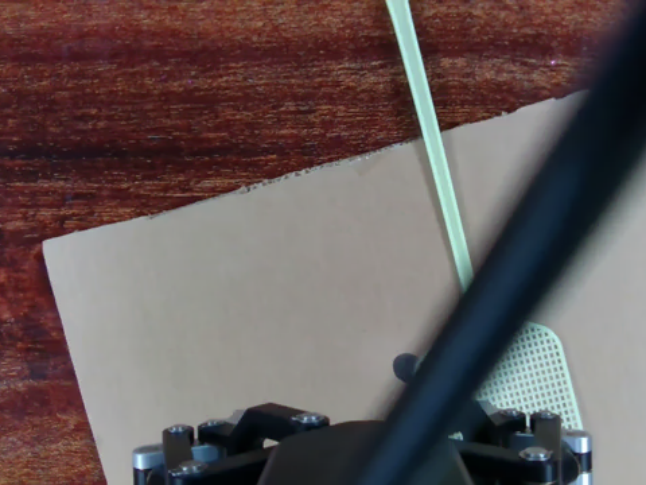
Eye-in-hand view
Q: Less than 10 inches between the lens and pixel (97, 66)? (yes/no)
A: no
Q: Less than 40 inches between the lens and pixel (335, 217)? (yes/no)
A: yes
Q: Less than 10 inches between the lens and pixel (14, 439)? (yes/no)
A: no
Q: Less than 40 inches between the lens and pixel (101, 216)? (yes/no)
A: yes
